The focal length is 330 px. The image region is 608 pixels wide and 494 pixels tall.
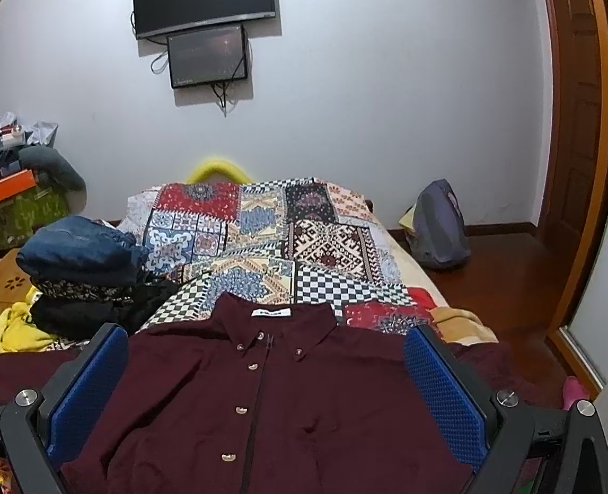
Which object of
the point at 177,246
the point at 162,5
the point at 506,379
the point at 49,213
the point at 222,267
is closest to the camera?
the point at 506,379

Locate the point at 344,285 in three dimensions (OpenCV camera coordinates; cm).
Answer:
(8.6, 8.1, 67.6)

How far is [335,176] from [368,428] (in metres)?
1.61

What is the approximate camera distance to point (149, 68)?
4.737ft

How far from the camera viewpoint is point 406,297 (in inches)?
27.17

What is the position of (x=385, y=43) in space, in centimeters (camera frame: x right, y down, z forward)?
(47.6, -108.8, 148.5)

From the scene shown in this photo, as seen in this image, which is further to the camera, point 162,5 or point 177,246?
point 162,5

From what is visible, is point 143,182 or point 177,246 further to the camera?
point 143,182

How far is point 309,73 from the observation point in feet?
5.08

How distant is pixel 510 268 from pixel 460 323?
146.6 cm

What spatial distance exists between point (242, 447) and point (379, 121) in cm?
174.1

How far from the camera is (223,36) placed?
1.35m

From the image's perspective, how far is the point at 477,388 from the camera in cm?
7.6

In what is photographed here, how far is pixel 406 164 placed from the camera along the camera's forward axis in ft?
5.94

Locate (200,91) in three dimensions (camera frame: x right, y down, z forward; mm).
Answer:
(-538, -832, 1542)

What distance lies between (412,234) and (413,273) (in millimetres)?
1062

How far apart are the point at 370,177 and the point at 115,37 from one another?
5.538 feet

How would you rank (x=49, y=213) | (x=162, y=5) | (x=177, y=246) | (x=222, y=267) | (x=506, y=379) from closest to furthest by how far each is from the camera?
(x=506, y=379), (x=222, y=267), (x=177, y=246), (x=162, y=5), (x=49, y=213)

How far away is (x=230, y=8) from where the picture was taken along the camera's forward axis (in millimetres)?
1288

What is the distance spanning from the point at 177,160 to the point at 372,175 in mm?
1126

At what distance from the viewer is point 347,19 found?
4.638 feet

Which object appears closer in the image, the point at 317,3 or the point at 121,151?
the point at 317,3

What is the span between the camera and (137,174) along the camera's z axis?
1719 mm
